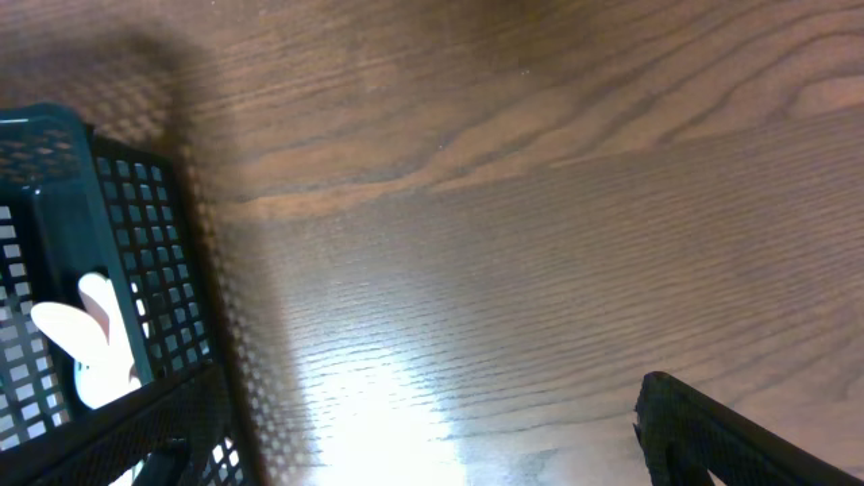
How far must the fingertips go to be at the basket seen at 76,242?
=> about 12.0 in
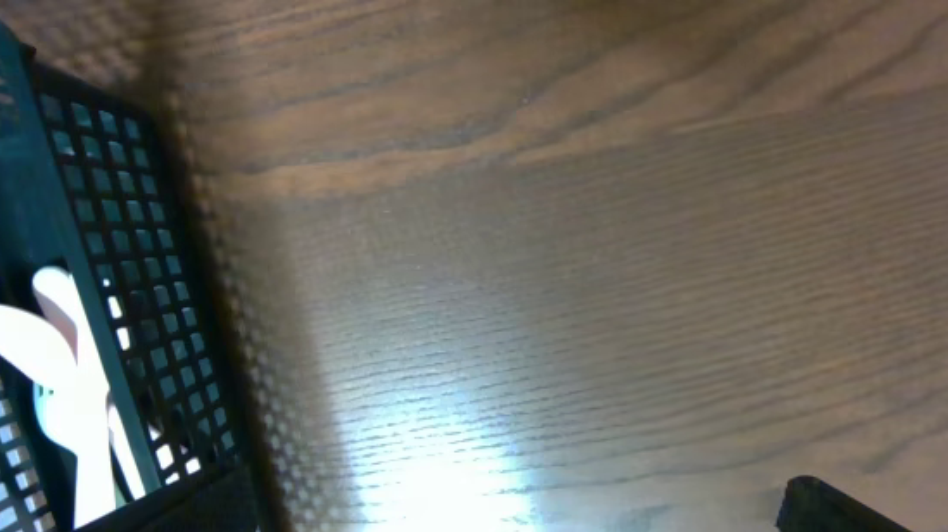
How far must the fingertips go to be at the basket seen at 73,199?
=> about 7.5 in
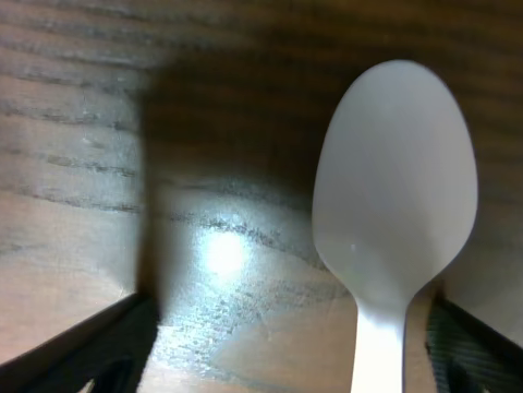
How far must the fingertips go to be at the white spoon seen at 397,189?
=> about 1.9 in
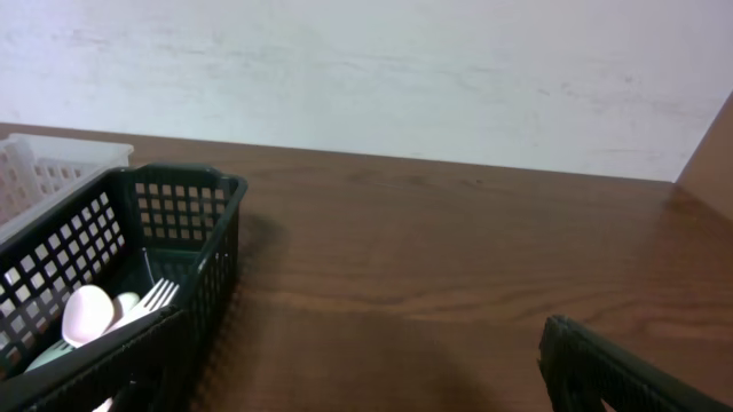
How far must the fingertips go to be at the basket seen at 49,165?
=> about 16.1 in
